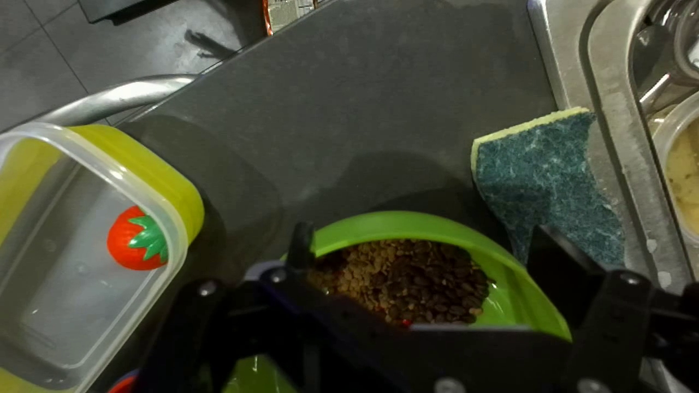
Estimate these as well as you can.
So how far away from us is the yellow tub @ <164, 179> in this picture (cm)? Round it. Somewhere near 24 cm.
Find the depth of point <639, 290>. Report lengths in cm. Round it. Looks like 11 cm.
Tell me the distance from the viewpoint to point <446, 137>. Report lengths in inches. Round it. 10 in from the camera.
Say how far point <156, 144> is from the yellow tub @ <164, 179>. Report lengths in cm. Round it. It's about 4 cm.
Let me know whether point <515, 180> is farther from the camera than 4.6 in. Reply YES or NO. YES
